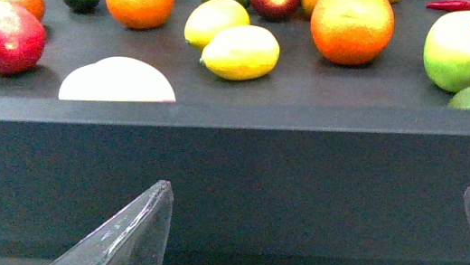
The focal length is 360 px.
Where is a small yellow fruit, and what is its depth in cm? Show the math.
Position in the image: (243, 52)
Endpoints: (202, 52), (279, 52)
Size in the image = 279 - 202 = 77 px
True size: about 8.1 cm
Distance from the camera = focal length * true size / size in the image = 360 * 8.1 / 77 = 37.9 cm
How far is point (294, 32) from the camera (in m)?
0.507
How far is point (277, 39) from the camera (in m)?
0.482
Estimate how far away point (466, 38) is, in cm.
31.9
